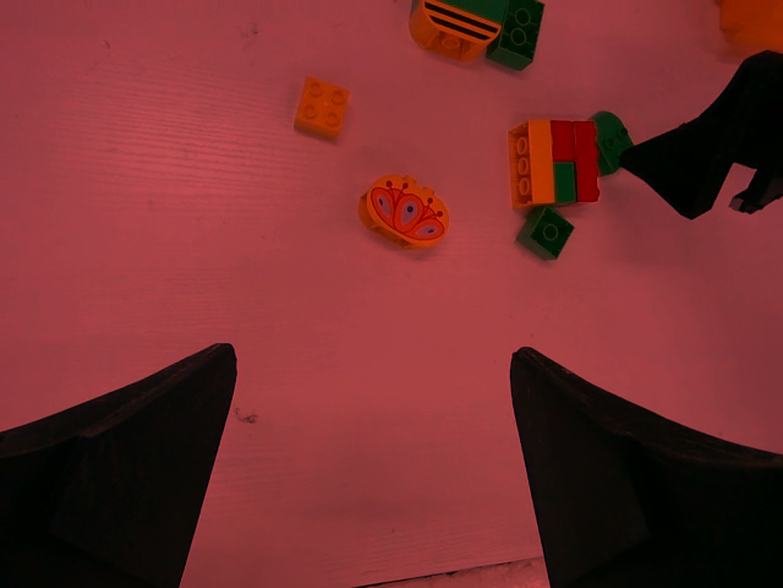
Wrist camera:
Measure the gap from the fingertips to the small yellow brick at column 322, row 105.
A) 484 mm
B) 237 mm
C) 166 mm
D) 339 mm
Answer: B)
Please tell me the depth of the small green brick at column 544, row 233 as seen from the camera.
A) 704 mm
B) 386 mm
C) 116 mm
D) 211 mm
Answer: B)
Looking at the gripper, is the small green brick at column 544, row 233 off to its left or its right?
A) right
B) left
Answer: A)
